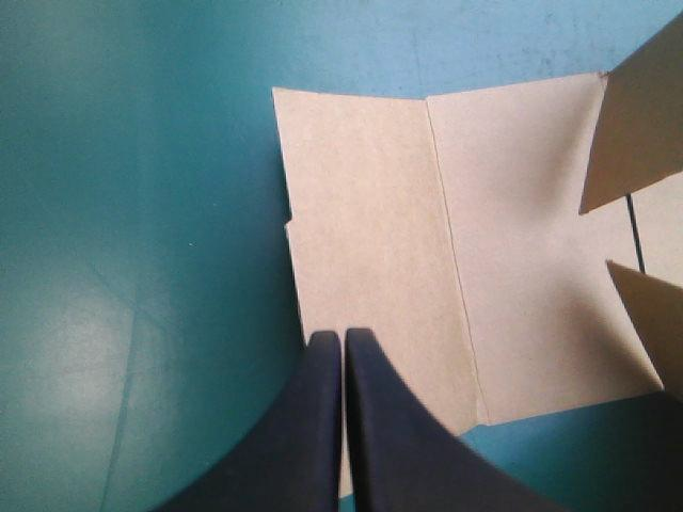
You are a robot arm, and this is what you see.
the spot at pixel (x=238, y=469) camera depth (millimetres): 67
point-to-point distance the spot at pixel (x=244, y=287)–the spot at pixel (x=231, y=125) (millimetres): 89
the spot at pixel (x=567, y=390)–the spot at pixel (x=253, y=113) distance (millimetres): 228
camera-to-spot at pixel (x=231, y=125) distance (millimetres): 289
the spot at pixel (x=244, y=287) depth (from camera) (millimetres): 286
